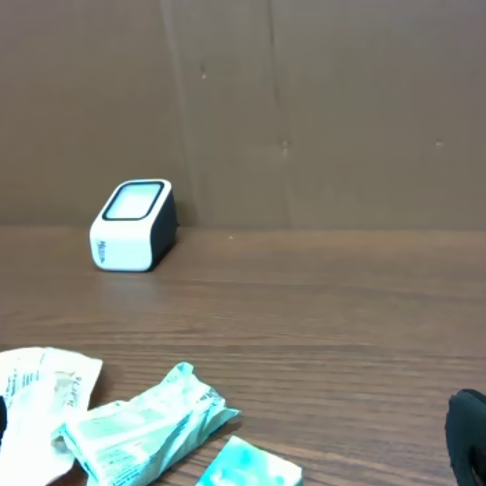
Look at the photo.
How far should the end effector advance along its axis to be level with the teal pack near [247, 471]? ~11.3 cm
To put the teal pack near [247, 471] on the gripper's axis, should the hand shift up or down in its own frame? down
